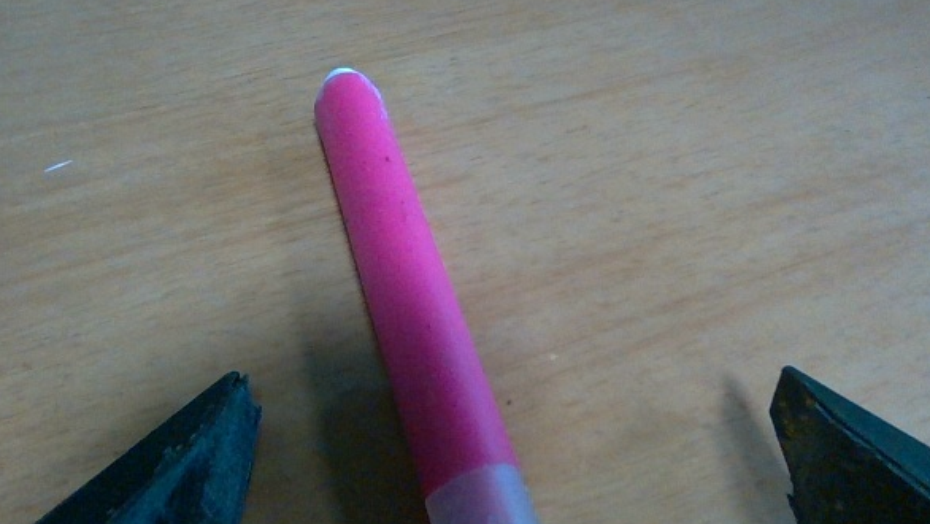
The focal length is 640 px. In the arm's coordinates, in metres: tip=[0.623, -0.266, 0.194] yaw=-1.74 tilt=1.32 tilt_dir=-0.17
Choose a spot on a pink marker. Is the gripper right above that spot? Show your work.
Pink marker: pixel (411, 297)
Where the gripper would land: (499, 407)
Offset right in the image ~ -0.014 m
Offset up in the image ~ 0.019 m
Image right, in the arm's axes = (cos(yaw), sin(yaw)) = (cos(-1.74), sin(-1.74)) = (-0.168, -0.986)
Image up, in the arm's axes = (-sin(yaw), cos(yaw)) = (0.986, -0.168)
Move = offset right * image right + offset up * image up = -0.014 * (-0.168, -0.986) + 0.019 * (0.986, -0.168) = (0.021, 0.011) m
Target = tip + move = (0.623, -0.266) + (0.021, 0.011) = (0.644, -0.255) m
Length of the move = sqrt(0.021**2 + 0.011**2) = 0.024 m
Lined up (within 0.02 m)? 0.024 >= 0.02, so no
